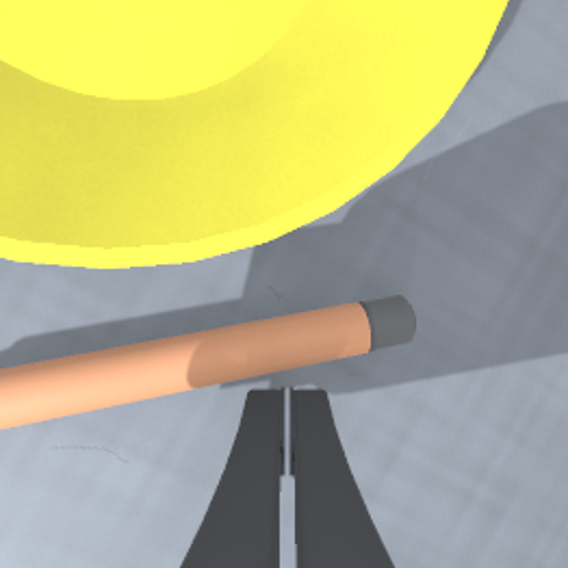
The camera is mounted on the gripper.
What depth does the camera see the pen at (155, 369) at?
about 0.076 m
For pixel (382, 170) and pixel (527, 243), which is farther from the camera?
pixel (527, 243)
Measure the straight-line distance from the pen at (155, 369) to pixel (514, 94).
about 0.100 m
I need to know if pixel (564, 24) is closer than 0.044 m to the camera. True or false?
false
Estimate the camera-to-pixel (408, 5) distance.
about 0.081 m
